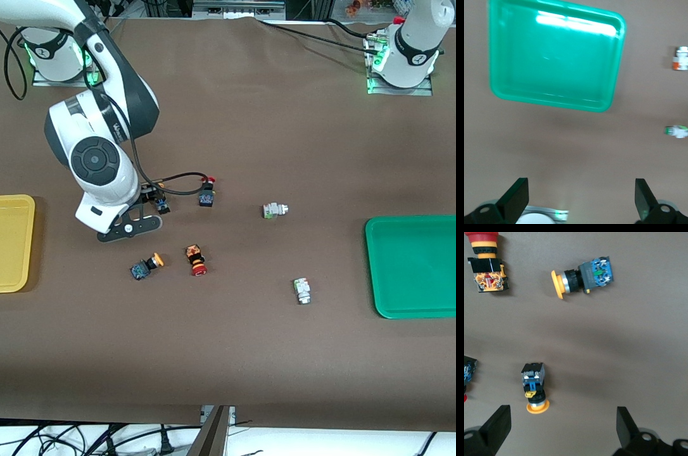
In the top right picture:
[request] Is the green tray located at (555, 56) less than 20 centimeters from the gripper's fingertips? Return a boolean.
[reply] False
